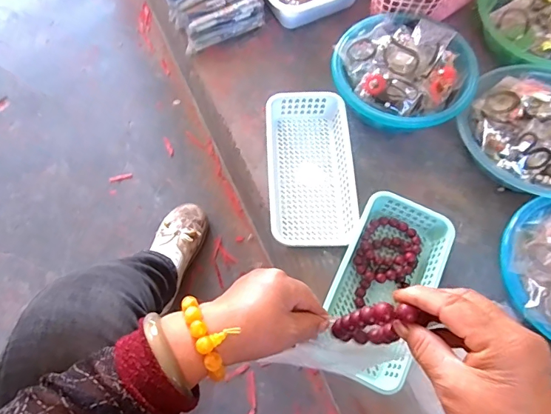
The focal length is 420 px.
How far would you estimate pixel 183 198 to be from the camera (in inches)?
34.81

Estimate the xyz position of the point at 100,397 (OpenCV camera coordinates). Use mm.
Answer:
(-122, 133, 280)

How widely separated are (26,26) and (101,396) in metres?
1.09

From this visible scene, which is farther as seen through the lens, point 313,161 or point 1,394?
point 313,161

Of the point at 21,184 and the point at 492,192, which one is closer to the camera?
the point at 492,192

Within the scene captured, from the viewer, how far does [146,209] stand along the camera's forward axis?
0.86 metres

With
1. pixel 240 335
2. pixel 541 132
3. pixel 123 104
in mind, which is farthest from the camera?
pixel 123 104

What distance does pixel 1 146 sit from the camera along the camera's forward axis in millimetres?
886

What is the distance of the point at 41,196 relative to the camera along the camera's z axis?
33.86 inches

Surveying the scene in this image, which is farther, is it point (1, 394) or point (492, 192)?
point (492, 192)

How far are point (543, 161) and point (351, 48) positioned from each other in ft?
1.11

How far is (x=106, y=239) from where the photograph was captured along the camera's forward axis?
2.687 feet

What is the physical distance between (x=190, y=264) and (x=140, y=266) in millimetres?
252

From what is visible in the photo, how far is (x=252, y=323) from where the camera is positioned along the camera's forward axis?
31.8cm

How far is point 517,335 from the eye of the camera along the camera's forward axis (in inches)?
10.26

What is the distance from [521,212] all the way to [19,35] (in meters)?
1.16

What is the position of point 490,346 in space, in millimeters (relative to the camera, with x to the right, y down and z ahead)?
(124, 82, 260)

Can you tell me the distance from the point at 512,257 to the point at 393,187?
20.1cm

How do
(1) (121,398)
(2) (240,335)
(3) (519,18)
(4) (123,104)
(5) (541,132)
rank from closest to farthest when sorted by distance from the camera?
(1) (121,398)
(2) (240,335)
(5) (541,132)
(3) (519,18)
(4) (123,104)

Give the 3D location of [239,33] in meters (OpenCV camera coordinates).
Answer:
(-0.070, -0.330, 0.810)

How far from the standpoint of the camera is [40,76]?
96.7 centimetres

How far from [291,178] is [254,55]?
0.27 metres

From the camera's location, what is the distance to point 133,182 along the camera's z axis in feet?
2.91
